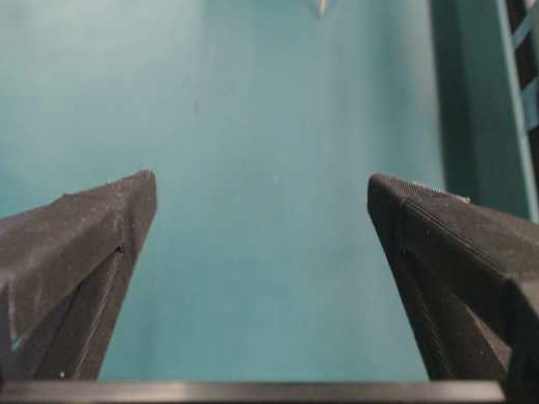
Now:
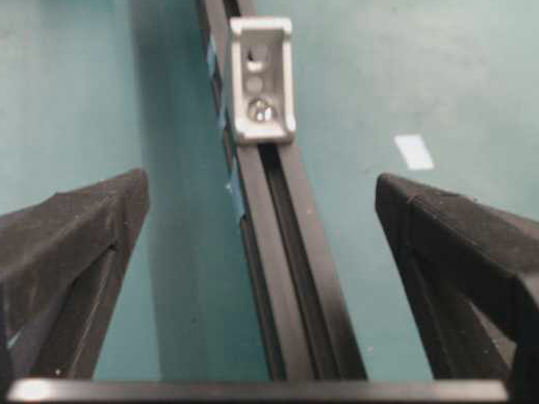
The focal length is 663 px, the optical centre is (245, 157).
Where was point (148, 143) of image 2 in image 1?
[437, 40]
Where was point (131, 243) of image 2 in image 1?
on the gripper
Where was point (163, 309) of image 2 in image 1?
[451, 186]
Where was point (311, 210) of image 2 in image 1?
out of view
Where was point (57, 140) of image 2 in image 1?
[363, 27]
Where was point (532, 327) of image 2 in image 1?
on the gripper
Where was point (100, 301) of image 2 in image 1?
on the gripper
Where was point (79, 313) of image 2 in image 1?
on the gripper
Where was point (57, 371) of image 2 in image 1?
on the gripper
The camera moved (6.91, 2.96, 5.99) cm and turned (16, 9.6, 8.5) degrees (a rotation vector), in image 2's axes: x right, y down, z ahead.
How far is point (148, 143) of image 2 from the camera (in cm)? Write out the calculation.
Match in image 1: (437, 40)
Lens distortion: small
Without the rotation = (437, 40) rotated by (-16, -9.6, -8.5) degrees = (314, 209)
Parallax in x = 314 - 148 = 166 px
Pixels from centre = 314 - 245 = 69 px
Depth = (focal length * move right - pixels from centre * move ahead) / parallax = (663 * 6.91 - 69 * 5.99) / 166 = (4581.33 - 413.31) / 166 = 4168.02 / 166 = 25.1 cm
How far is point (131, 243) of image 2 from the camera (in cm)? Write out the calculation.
Match in image 1: it moves with the camera, so can't triangulate
Depth: about 15.6 cm
